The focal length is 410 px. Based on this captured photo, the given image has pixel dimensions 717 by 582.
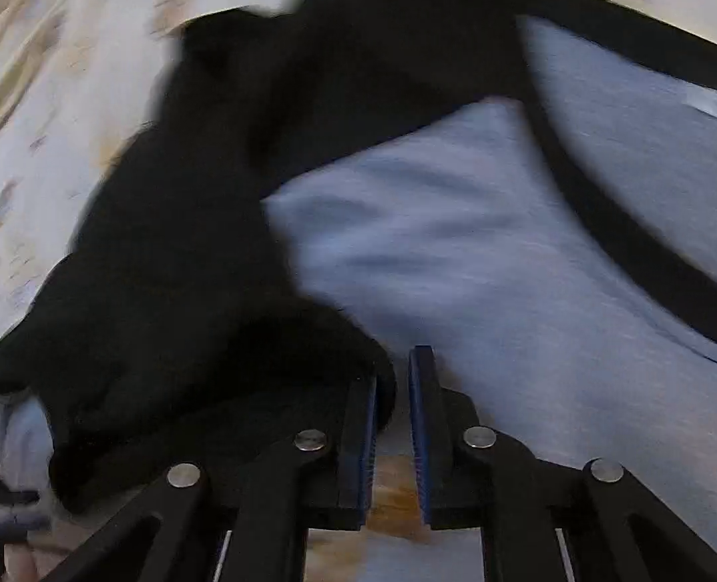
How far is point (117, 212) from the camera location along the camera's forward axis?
0.18m

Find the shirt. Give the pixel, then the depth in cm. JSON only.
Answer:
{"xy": [522, 272], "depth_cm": 12.5}

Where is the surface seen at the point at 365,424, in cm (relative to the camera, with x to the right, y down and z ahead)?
(0.1, 3.2, 9.5)

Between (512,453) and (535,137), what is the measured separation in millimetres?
108

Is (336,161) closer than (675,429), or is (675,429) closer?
(675,429)

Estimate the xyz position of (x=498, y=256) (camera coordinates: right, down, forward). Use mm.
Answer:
(45, -11, 128)

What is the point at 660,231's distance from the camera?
4.27 inches

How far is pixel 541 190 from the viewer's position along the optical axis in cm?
12.7

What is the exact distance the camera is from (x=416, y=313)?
0.444 feet

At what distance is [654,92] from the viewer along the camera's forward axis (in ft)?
0.36

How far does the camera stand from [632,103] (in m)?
0.11

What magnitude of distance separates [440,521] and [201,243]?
138 millimetres

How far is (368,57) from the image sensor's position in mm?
151

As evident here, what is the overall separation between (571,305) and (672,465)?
0.224ft

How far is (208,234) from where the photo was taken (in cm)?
16.3

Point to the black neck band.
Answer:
(689, 232)

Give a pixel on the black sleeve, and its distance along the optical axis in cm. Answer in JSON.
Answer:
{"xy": [201, 232], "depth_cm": 16.4}

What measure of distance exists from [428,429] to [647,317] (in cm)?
8.3

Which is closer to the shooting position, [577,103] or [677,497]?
[677,497]

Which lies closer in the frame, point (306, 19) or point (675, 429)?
point (675, 429)
